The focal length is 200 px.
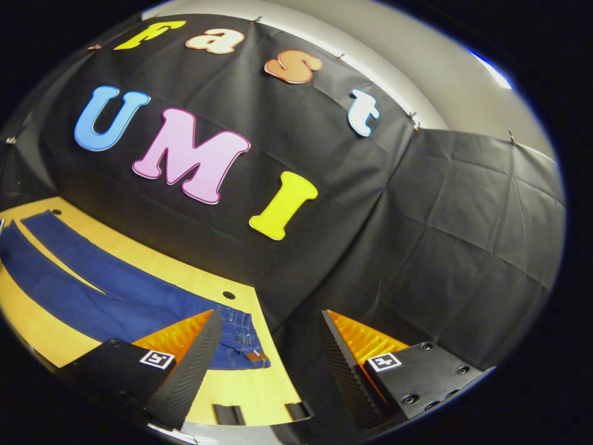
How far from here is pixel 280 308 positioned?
3.239 ft

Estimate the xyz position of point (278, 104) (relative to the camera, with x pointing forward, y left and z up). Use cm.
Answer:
(54.8, 4.1, 44.5)

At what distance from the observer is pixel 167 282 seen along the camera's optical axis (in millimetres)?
548

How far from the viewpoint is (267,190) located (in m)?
0.684

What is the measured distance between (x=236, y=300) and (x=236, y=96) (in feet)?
2.785

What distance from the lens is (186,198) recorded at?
2.007 feet

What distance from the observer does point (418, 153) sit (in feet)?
2.289

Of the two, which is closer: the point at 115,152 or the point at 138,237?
the point at 115,152

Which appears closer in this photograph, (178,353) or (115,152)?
(178,353)

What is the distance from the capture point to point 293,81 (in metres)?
0.509

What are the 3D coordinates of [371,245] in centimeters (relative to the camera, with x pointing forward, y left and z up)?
(79.2, -32.0, -10.7)

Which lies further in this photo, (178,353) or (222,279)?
(222,279)

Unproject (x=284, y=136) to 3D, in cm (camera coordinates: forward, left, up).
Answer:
(60.8, 3.1, 32.5)

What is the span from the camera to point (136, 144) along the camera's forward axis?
46.0 centimetres

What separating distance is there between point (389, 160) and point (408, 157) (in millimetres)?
110

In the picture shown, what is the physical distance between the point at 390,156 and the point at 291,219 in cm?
52.5

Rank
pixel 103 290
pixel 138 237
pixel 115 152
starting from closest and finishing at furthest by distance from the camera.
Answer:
1. pixel 103 290
2. pixel 115 152
3. pixel 138 237

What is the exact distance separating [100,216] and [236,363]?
816 millimetres

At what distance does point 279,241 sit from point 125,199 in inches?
25.71

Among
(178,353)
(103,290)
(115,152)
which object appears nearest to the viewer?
(178,353)

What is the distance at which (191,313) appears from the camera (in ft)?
1.566

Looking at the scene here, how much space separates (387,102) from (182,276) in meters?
1.170

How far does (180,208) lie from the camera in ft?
2.039
